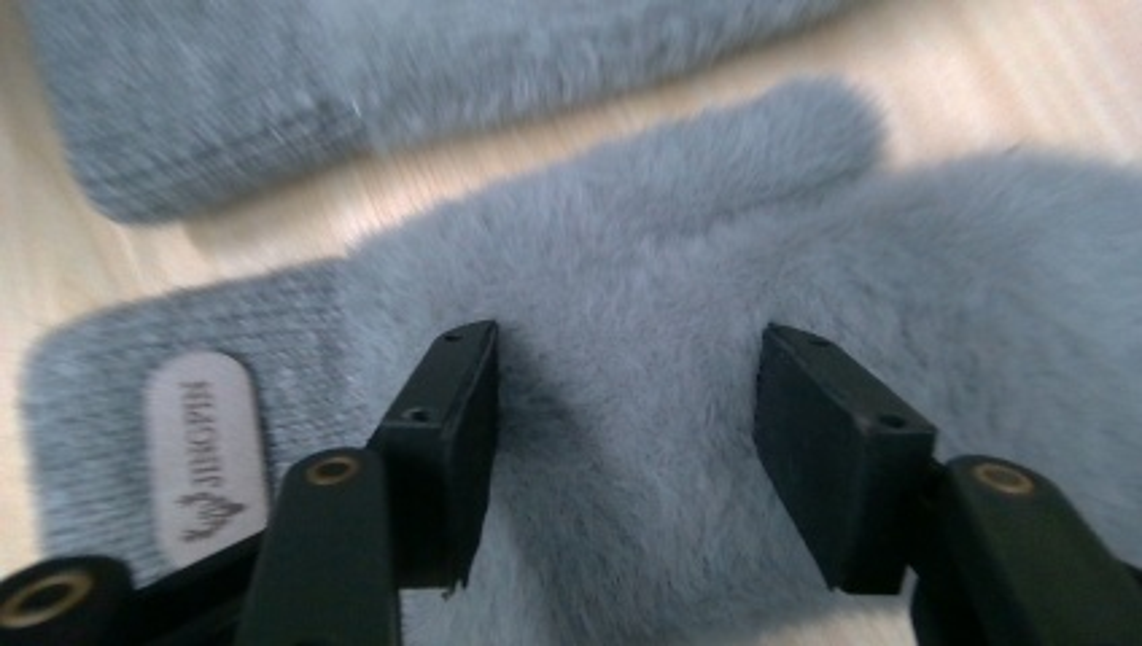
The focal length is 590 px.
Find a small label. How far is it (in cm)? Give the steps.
Position in the image: (203, 456)
Opposite edges: (150, 463), (262, 450)
Span in the image = sqrt((262 - 150)^2 + (463 - 450)^2) = 113 px
Actual span: about 1.8 cm
Distance from the camera = focal length * actual span / span in the image = 590 * 1.8 / 113 = 9.4 cm
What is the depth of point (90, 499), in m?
0.098
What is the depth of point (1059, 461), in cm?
9.5
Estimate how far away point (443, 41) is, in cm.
12.0
